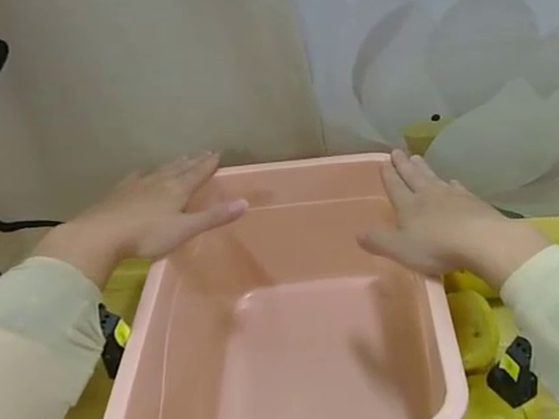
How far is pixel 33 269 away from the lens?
0.438m

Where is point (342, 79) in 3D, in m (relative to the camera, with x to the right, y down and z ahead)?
(0.064, -0.147, 0.614)

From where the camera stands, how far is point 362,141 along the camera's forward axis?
2.184 ft

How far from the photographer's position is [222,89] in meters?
0.635

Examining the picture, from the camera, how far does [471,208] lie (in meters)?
0.444

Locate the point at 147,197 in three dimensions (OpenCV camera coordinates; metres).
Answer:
(-0.107, -0.013, 0.529)

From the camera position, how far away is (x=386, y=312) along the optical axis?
2.083 ft

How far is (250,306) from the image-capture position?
676 millimetres

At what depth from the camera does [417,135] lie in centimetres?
65.4

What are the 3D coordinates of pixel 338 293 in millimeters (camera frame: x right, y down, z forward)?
(65, 99, 669)

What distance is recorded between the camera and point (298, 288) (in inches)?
26.85

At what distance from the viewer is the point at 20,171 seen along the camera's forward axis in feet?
2.392
